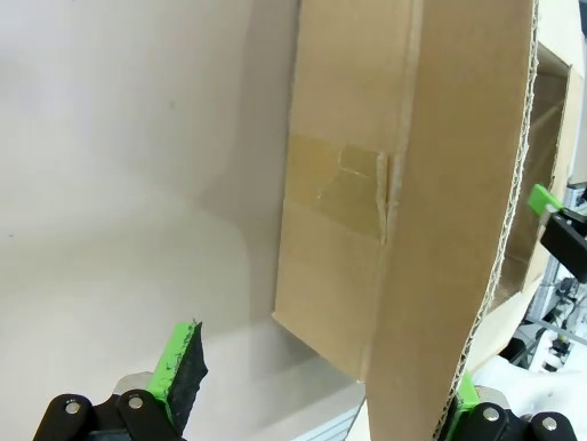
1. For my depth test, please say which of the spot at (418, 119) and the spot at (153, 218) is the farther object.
spot at (153, 218)
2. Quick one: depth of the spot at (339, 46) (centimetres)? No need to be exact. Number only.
23
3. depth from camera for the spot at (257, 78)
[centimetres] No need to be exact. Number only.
26
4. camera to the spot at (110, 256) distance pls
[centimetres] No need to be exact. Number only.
23
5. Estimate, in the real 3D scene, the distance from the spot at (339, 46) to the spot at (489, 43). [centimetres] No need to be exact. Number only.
11
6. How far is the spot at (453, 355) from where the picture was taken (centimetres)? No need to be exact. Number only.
14
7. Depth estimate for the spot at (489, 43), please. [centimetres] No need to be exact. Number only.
14
